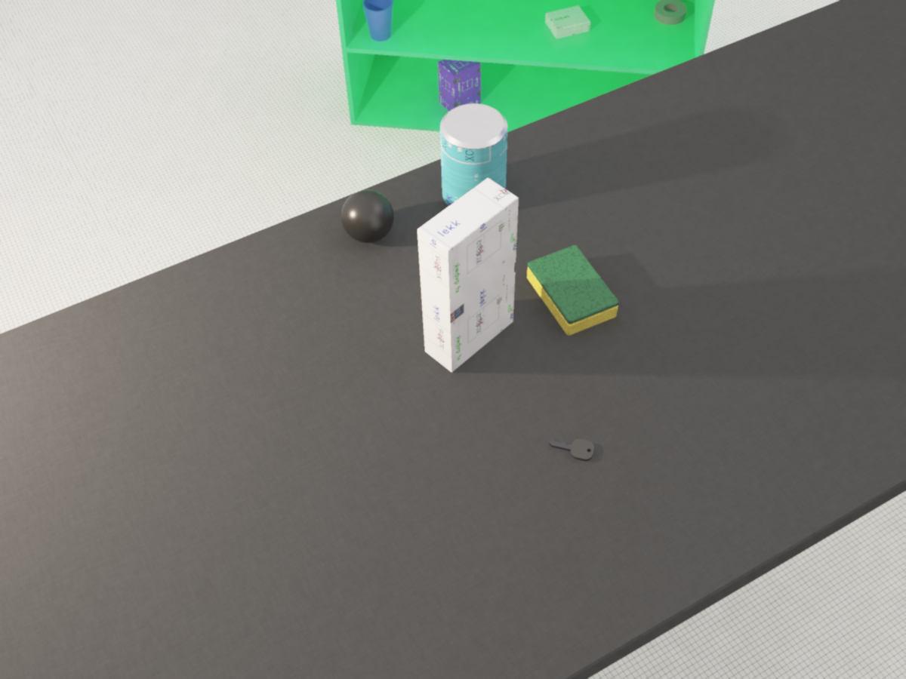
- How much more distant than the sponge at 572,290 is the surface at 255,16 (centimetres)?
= 157.9
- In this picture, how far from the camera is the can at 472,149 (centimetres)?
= 112.8
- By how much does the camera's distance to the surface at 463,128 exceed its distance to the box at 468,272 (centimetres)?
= 16.1
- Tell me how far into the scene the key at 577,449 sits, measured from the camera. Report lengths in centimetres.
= 101.1
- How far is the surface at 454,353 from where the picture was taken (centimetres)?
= 105.5
